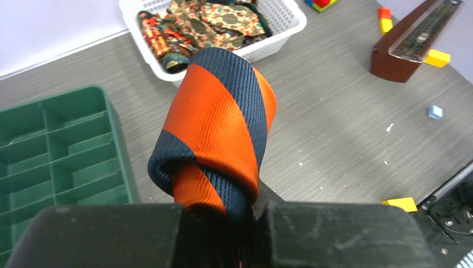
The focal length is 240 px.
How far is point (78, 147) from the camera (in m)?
0.487
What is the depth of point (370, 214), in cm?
3.3
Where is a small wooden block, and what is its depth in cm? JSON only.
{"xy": [437, 58], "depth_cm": 61.2}
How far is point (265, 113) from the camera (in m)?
0.085
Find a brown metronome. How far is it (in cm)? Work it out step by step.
Pixel: (401, 49)
Endpoints: (399, 22), (430, 47)
Apparent size = sqrt((430 - 399)**2 + (47 - 22)**2) = 40 px
True size ~ 8.8 cm
Distance from the camera = focal length * true size / apparent size = 240 * 8.8 / 40 = 52.8 cm
